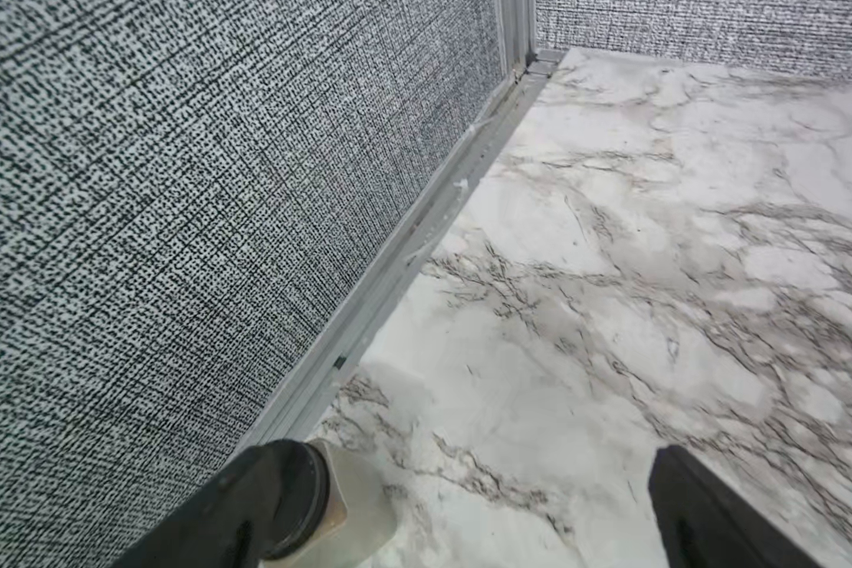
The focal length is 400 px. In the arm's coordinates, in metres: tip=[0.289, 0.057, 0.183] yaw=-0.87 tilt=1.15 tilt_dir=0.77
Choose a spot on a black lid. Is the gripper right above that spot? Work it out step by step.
Black lid: pixel (303, 470)
Going straight down, the gripper lands at: (502, 530)
Gap right in the image ~ -0.079 m
Gap up in the image ~ 0.015 m
Image right, in the arm's axes = (cos(yaw), sin(yaw)) = (cos(-0.87), sin(-0.87)) = (0.645, -0.764)
Image up, in the arm's axes = (-sin(yaw), cos(yaw)) = (0.764, 0.645)
Move = gap right * image right + gap up * image up = -0.079 * (0.645, -0.764) + 0.015 * (0.764, 0.645) = (-0.039, 0.070) m
Goal = tip + move = (0.289, 0.057) + (-0.039, 0.070) = (0.250, 0.127) m
Length of the move = sqrt((-0.039)**2 + 0.070**2) = 0.080 m
Lined up (within 0.02 m)? 0.080 >= 0.02, so no
